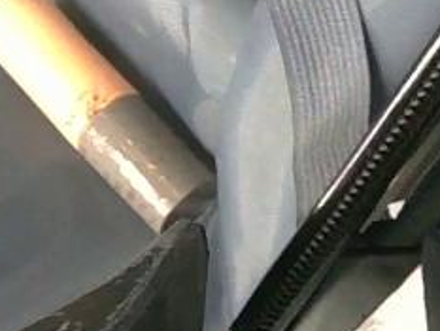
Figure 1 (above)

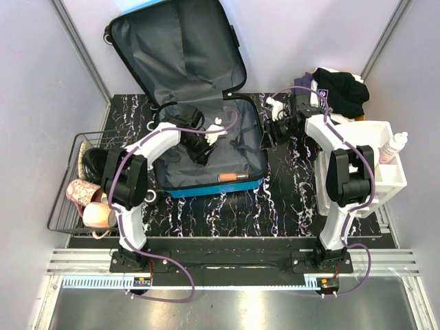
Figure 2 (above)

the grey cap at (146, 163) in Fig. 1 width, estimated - 28 mm.
